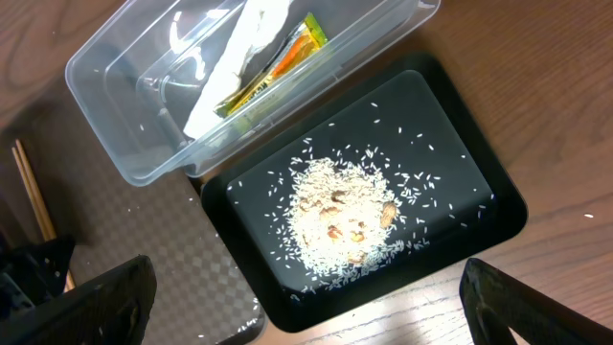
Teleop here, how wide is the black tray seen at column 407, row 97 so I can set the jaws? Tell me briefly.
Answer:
201 millimeters wide.
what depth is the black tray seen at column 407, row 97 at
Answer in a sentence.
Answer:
The black tray seen at column 407, row 97 sits about 306 millimeters away.
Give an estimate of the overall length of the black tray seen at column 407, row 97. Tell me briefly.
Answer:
About 283 millimeters.
